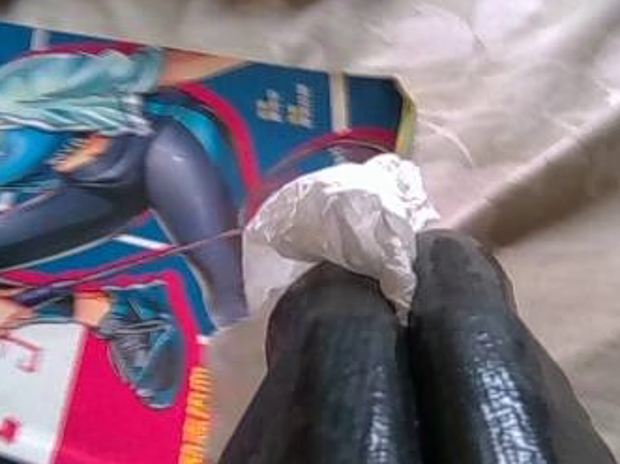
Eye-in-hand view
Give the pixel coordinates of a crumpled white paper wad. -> x=339, y=229
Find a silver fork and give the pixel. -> No silver fork in view, so I can't say.
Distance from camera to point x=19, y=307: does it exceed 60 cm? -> No.
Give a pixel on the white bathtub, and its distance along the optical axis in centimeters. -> This photo doesn't show any white bathtub.
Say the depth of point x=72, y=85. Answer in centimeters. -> Depth: 28 cm.
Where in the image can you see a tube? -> I don't see the tube anywhere in the frame.
